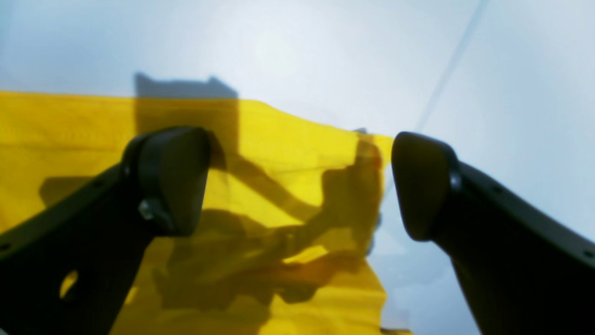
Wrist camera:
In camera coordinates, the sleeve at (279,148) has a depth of 106 mm.
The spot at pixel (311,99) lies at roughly 124 mm from the camera.
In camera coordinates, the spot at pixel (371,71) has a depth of 127 mm.
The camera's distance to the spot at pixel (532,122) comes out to 159 mm.
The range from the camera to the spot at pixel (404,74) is 131 mm.
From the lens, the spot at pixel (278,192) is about 111 mm away.
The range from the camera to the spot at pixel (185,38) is 105 mm.
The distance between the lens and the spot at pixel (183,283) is 115 mm.
